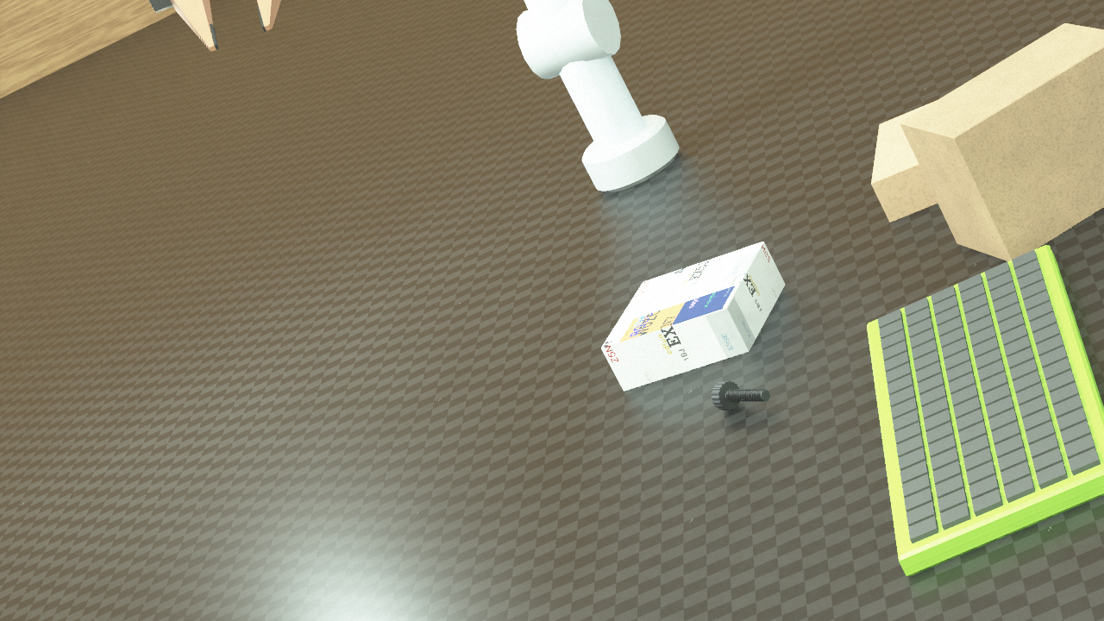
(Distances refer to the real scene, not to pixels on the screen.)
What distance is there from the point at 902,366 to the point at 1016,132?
200 mm

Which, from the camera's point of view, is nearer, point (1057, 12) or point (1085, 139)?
point (1085, 139)

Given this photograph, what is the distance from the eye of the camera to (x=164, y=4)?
212.5 centimetres

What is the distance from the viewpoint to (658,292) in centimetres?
211.1

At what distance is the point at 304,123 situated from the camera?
132.39 inches

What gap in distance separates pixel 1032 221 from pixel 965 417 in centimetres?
26.8

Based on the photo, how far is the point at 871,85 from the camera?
8.037 ft

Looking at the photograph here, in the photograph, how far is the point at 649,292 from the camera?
6.957ft

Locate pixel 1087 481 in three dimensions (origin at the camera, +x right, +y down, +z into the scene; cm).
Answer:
(28.8, 9.2, 157.7)

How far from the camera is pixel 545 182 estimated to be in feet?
8.725

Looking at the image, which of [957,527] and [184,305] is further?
[184,305]

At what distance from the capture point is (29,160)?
397.3cm

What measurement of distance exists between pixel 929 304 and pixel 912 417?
17.4 centimetres

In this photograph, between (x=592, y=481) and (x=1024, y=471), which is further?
(x=592, y=481)

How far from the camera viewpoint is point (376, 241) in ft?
9.040

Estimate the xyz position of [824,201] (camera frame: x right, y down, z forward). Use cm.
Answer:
(20.8, -8.3, 224.1)

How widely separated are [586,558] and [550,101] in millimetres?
1134

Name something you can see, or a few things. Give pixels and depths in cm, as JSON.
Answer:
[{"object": "keyboard", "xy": [985, 410], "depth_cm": 171.7}]
